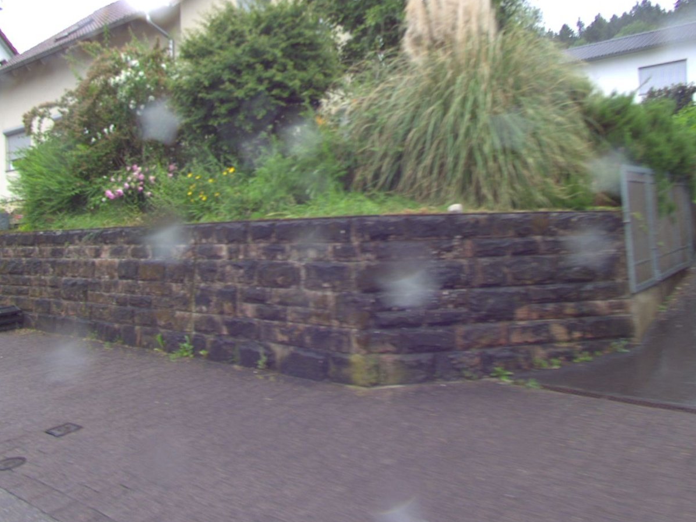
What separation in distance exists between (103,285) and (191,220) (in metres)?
1.37

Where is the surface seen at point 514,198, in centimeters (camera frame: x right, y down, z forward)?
(167, -61, 597)

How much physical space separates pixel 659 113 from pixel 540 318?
337cm

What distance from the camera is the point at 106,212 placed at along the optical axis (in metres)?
9.01

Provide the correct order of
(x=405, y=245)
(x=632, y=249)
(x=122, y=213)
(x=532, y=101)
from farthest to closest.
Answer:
(x=122, y=213) > (x=532, y=101) > (x=632, y=249) > (x=405, y=245)

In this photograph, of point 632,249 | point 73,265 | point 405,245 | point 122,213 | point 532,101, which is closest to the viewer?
point 405,245

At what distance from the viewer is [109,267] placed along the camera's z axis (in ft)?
23.7

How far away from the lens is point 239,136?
26.0 feet

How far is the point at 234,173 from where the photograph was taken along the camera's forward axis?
749 centimetres

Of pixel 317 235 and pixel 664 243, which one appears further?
pixel 664 243

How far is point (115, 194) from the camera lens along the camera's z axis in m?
8.18

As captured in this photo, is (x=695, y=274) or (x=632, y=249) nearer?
(x=632, y=249)

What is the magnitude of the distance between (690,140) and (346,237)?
4242 mm

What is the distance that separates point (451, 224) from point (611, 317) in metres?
1.79

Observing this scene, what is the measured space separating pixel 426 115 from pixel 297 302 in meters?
2.47

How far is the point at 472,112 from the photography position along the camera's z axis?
6.10m

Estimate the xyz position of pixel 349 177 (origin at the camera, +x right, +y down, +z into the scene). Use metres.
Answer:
(0.01, -0.92, 6.64)

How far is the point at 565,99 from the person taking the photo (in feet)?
21.9

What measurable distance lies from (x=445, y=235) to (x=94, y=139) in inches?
235

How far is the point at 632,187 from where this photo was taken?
19.8 ft

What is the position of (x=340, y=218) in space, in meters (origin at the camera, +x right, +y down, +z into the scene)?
(-0.07, -0.37, 5.22)

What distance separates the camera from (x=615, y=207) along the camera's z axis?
19.2 feet

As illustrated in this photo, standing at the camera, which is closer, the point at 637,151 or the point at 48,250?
the point at 637,151
